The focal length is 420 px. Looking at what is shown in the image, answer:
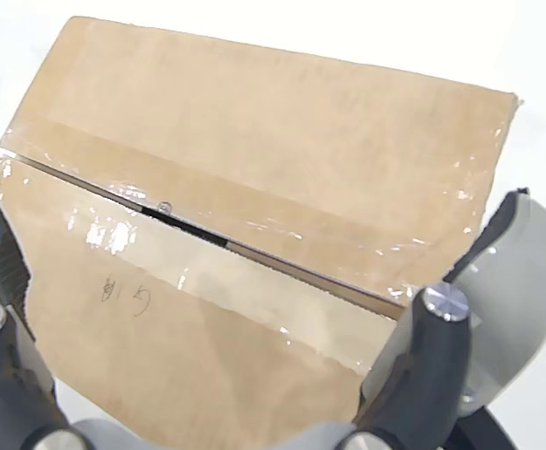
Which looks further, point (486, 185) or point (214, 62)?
point (214, 62)

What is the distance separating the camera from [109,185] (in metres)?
0.26

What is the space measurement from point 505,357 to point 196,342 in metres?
0.19

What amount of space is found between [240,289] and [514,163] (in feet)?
0.85

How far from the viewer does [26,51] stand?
0.52 m

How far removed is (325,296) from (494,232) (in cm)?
14.4

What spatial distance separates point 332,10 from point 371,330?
34.2cm

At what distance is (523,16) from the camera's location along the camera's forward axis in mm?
363

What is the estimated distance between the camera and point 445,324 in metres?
0.08

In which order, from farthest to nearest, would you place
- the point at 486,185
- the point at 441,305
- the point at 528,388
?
the point at 528,388 → the point at 486,185 → the point at 441,305

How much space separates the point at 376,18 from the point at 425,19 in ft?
0.15

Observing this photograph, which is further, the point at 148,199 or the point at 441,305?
the point at 148,199

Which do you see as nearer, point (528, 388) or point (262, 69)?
point (262, 69)

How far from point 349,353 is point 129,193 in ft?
0.53

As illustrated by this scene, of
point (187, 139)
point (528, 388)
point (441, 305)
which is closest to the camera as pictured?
point (441, 305)

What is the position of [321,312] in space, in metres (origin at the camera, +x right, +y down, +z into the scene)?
(0.024, 0.045, 0.228)

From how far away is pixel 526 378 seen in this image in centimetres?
33.4

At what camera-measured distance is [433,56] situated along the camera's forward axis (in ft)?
1.25

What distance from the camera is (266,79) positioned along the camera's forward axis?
9.63 inches

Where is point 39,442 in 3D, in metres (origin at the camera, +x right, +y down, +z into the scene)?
(-0.033, 0.031, 0.059)

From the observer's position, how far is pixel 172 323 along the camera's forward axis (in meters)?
0.25

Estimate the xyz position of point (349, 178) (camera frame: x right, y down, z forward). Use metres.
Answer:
(0.040, -0.026, 0.228)

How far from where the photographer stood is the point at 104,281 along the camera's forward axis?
0.861 ft
